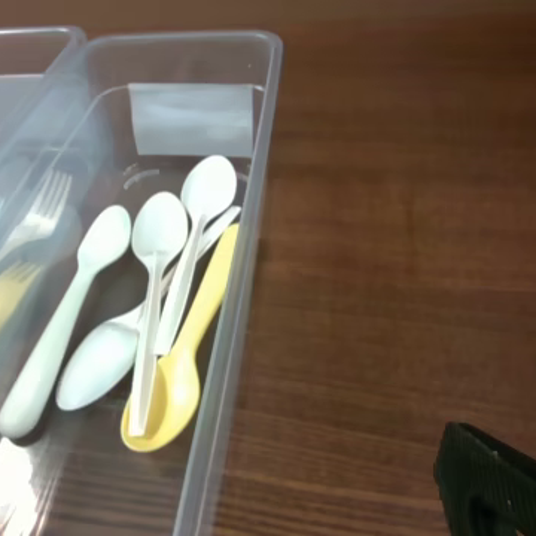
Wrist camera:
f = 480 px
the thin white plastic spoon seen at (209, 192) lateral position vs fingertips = 3 mm to the right.
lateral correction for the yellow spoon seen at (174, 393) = 14 mm to the left.
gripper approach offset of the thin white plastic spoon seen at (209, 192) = 242 mm.
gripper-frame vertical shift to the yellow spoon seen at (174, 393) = 78 mm down.
